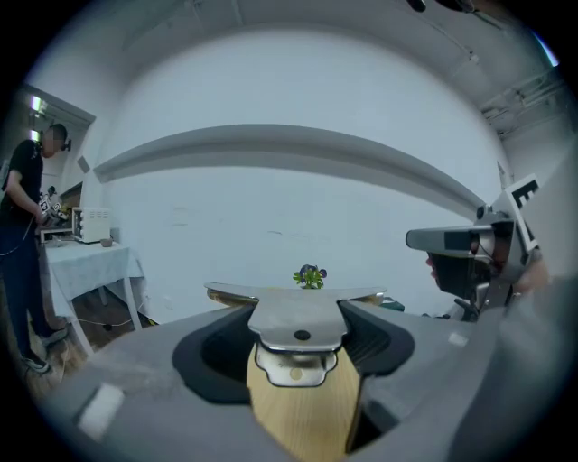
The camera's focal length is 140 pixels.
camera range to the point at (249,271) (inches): 27.8
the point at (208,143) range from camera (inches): 25.2
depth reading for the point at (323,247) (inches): 27.4
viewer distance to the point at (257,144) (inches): 26.0
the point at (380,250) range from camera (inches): 27.1
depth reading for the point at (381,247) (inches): 27.1
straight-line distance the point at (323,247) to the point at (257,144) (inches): 26.2
